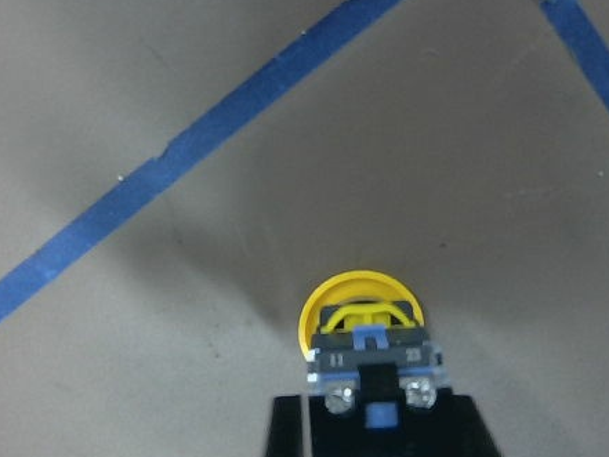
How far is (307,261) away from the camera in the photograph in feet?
0.651

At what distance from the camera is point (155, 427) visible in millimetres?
215

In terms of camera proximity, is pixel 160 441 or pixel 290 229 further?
pixel 160 441

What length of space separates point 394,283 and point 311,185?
1.52 inches

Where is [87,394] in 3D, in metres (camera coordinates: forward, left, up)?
(0.212, 0.069, -0.053)

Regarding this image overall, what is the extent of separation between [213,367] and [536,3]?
146 millimetres

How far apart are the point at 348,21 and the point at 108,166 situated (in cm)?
8.2

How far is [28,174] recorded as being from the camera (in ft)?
0.633

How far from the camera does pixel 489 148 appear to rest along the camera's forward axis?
187 millimetres

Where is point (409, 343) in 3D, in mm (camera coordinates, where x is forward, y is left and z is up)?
(148, -24, -26)

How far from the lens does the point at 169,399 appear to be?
0.213 meters

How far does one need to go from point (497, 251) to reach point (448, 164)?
0.103 feet

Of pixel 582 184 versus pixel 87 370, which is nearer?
pixel 582 184

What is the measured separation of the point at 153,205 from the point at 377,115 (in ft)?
0.235

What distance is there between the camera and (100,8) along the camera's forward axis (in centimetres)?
18.0

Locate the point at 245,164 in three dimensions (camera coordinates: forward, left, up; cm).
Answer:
(19.1, 1.7, 1.9)

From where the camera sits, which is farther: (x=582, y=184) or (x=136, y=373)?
(x=136, y=373)

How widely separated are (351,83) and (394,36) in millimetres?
18

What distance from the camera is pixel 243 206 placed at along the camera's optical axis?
0.194 meters

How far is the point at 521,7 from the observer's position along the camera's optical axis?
176mm

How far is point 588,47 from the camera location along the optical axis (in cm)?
17.8
